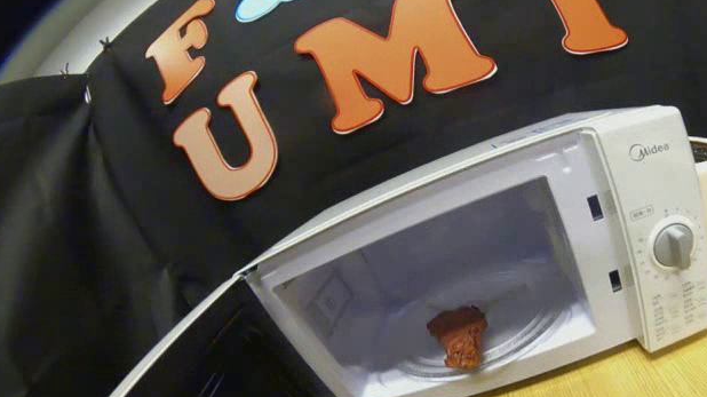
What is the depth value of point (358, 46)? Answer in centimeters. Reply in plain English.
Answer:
I'd estimate 74.7 cm.
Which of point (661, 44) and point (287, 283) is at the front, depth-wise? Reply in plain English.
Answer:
Should be point (287, 283).
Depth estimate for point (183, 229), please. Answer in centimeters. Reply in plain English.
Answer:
I'd estimate 97.9 cm.
